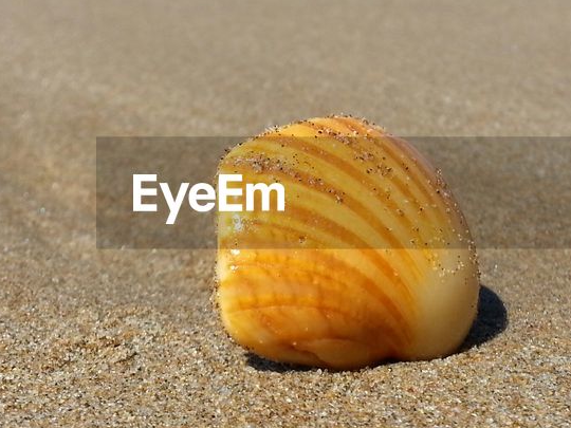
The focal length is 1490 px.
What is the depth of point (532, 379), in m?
0.189
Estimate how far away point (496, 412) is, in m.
0.181
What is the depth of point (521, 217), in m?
0.242
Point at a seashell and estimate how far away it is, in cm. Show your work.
Pixel: (343, 250)
Opposite edges: (221, 169), (467, 332)
Apparent size = √((467 − 221)² + (332 − 169)²) = 295 px
True size ≈ 3.7 cm
Depth = focal length × true size ÷ apparent size = 1490 × 3.7 ÷ 295 = 18.7 cm
